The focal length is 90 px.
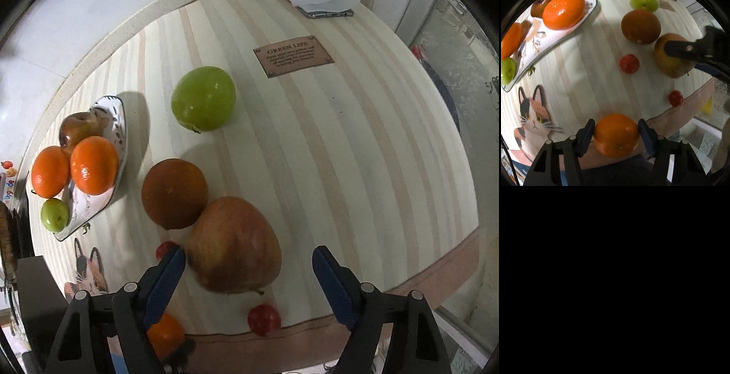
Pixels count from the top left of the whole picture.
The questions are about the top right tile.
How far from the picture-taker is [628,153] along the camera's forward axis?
9.0 cm

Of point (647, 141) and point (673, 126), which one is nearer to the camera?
point (647, 141)

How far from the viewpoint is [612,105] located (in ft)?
0.376

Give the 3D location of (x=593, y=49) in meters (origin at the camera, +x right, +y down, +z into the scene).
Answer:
(-0.029, -0.061, 0.098)

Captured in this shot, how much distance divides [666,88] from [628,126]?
87 millimetres

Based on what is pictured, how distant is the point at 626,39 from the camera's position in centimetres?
10.1

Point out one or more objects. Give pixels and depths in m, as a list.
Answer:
- orange (616, 135): 0.085 m

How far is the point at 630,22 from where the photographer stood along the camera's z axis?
6.5 centimetres

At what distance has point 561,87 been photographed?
10.1 cm

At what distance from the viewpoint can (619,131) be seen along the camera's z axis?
3.42 inches

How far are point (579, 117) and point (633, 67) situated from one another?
0.315 feet

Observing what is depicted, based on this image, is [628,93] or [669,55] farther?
[628,93]

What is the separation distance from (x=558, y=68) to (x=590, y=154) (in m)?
0.146

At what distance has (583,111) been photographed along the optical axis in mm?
111

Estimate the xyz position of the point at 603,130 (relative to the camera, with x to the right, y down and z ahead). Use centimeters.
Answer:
(-1.4, 3.6, 8.9)

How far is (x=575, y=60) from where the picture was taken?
3.82 inches

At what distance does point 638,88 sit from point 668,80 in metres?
0.054

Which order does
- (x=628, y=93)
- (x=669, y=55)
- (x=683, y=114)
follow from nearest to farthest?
(x=669, y=55), (x=628, y=93), (x=683, y=114)
